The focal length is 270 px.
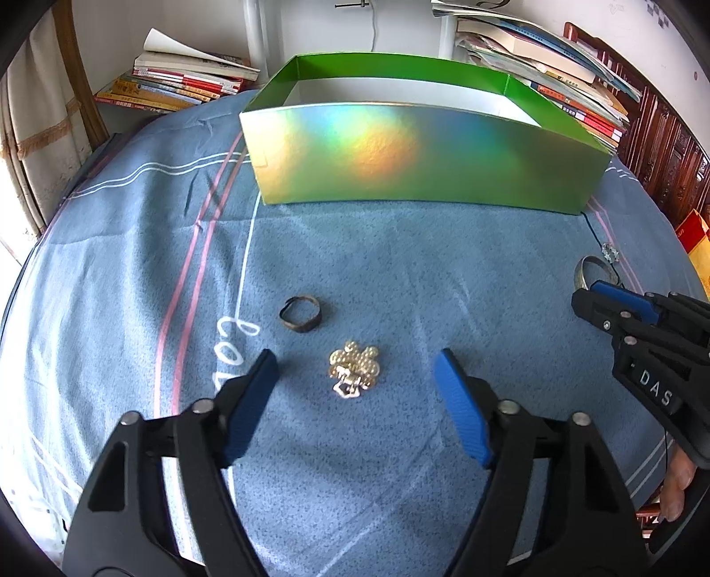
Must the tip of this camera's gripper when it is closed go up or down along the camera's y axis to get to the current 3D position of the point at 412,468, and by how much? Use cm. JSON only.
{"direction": "down", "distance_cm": 4.5}

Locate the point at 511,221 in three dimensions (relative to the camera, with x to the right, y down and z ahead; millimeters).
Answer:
(118, -45, 177)

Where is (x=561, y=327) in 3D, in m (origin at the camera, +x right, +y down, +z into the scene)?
(0.126, 0.028, 0.130)

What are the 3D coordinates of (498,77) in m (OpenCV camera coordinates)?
(0.185, -0.263, 0.242)

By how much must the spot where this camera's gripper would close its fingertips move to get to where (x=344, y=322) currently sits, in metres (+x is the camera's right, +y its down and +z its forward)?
(-0.005, -0.014, 0.005)

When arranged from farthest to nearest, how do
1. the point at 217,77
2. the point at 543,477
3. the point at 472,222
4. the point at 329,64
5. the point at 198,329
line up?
the point at 217,77
the point at 329,64
the point at 472,222
the point at 198,329
the point at 543,477

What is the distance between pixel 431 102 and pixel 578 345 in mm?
314

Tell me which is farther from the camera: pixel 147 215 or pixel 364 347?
pixel 147 215

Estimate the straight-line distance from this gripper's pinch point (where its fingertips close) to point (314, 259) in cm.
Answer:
5.9

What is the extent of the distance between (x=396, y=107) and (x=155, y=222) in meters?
0.20

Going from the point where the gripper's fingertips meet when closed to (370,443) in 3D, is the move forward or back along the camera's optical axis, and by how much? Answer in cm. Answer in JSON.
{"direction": "back", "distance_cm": 2.8}

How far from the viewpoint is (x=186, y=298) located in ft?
0.46

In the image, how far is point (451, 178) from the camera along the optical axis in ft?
0.54

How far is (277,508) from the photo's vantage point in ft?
0.28

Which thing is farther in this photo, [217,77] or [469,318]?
[217,77]

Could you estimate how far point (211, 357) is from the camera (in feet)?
0.40

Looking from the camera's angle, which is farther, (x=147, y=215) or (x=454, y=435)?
(x=147, y=215)

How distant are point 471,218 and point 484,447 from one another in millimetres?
155

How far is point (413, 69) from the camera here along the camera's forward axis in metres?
0.25

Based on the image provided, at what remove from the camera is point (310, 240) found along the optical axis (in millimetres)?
165

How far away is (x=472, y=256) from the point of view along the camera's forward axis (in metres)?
0.16

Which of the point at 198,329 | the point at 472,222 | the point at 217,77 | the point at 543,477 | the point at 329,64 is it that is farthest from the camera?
the point at 217,77

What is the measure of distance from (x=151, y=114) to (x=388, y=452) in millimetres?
590

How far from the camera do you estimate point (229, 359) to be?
123 millimetres

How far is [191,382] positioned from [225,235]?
10.0 centimetres

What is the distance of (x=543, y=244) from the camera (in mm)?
166

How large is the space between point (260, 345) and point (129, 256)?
14.1 cm
